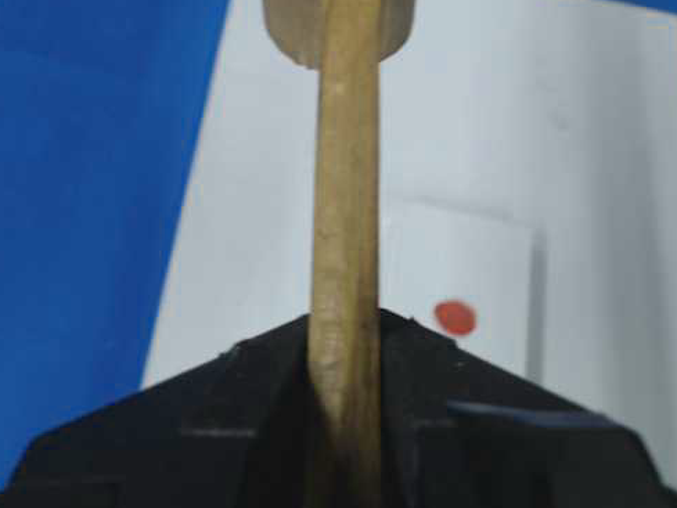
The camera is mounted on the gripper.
### how far is the handle @ (344, 190) from the small raised white sheet @ (470, 281) in real life
Use cm. Round it. Write numbers in words.
Twenty-four centimetres.

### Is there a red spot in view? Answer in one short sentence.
Yes, there is a red spot in view.

### Check whether the distance from the camera to the small raised white sheet @ (470, 281) is below 70 centimetres.
Yep.

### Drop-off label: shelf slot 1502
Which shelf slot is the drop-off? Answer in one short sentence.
The drop-off is shelf slot 1502.

### What depth does the camera see the handle @ (344, 190) at (cm)? Round it. Write numbers in words.
Thirteen centimetres.

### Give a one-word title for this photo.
Gripper

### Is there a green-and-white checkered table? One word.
No

